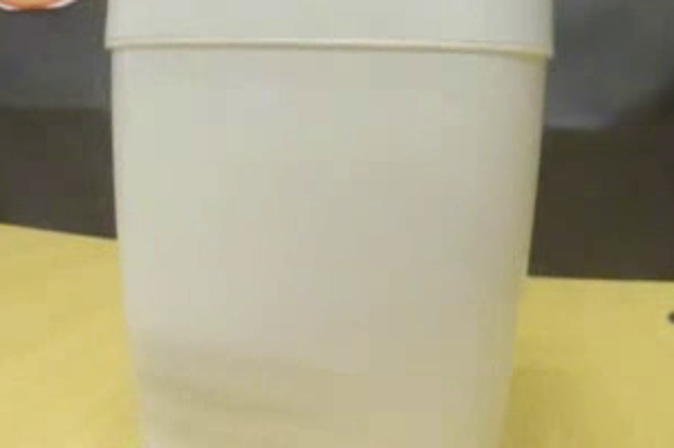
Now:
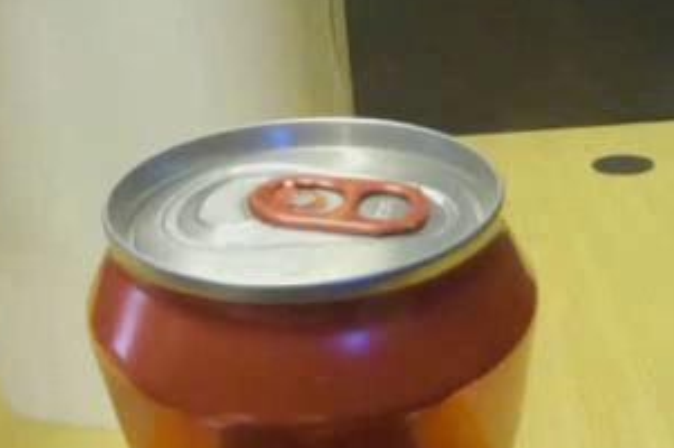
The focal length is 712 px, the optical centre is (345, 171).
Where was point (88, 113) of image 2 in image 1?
[317, 234]
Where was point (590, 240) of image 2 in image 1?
[671, 388]
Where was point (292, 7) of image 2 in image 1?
[514, 167]
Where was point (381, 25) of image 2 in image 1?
hidden
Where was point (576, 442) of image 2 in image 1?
out of view
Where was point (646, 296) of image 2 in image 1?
out of view
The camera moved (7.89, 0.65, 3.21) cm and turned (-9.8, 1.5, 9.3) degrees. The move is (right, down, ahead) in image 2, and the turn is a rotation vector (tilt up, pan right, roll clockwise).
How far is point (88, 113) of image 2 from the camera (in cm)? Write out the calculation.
Match in image 1: (317, 234)
Lens distortion: too large to triangulate
Estimated depth ≈ 25.6 cm
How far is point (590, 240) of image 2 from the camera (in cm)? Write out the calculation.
Match in image 1: (671, 388)
Lens distortion: too large to triangulate
Estimated depth ≈ 43.8 cm
